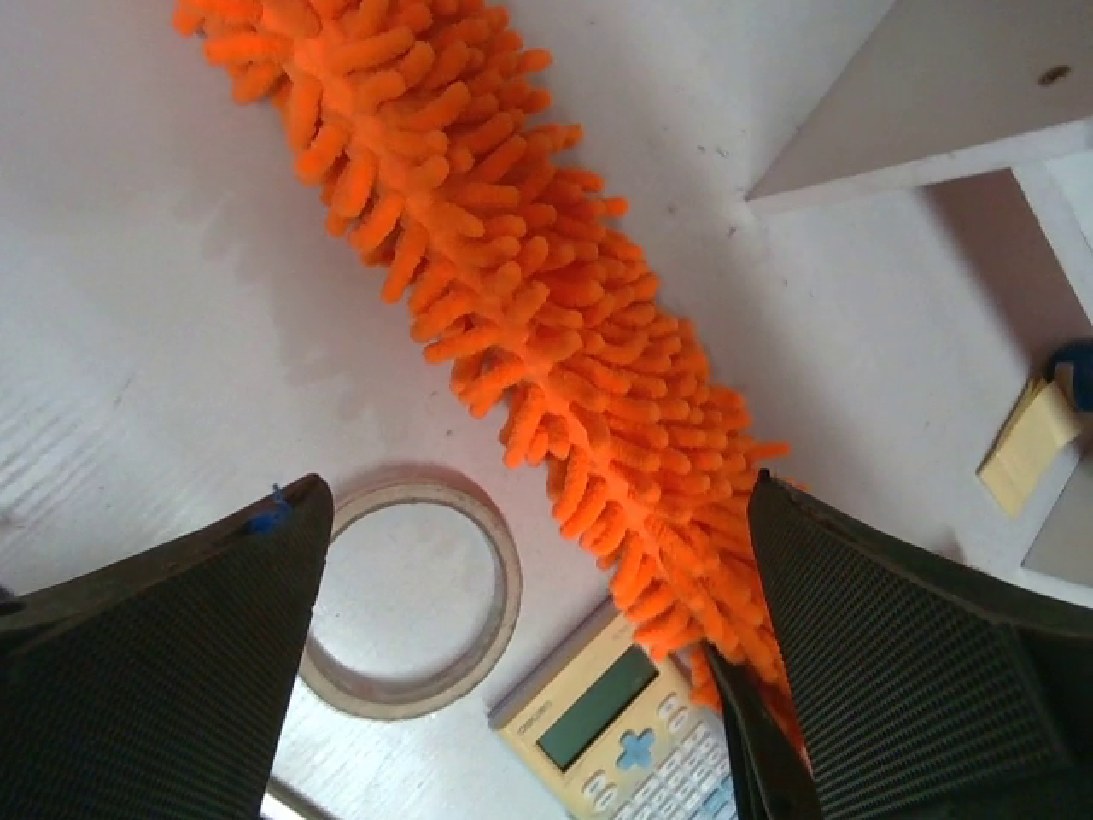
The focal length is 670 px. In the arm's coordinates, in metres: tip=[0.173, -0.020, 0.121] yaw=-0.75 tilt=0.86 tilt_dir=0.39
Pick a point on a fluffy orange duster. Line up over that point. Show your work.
Fluffy orange duster: pixel (407, 101)
Spot straight below the gripper: (405, 425)
Offset right in the picture ≈ -0.008 m
Offset up in the picture ≈ 0.104 m
Picture right, in the arm's axes = (cos(yaw), sin(yaw)) = (cos(-0.75), sin(-0.75)) = (0.732, -0.682)
Picture up, in the arm's axes = (-sin(yaw), cos(yaw)) = (0.682, 0.732)
Move = offset right × picture right + offset up × picture up = -0.008 × (0.732, -0.682) + 0.104 × (0.682, 0.732) = (0.065, 0.082) m
Goal = tip + move = (0.173, -0.020) + (0.065, 0.082) = (0.238, 0.062) m
Distance to move = √(0.065² + 0.082²) = 0.105 m
Lined up before moving (within 0.02 m)? 0.105 ≥ 0.02, so no
